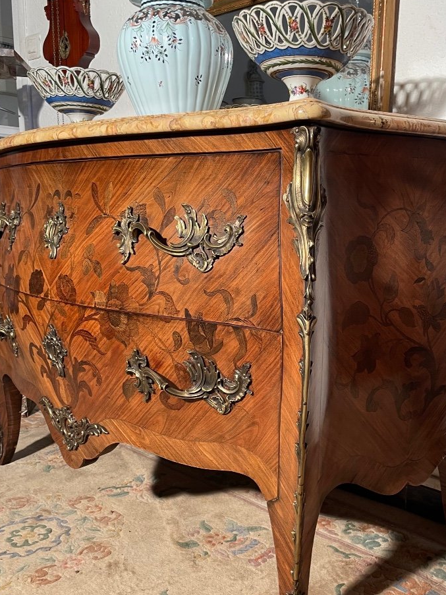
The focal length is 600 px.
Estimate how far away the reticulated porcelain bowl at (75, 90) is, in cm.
143.6
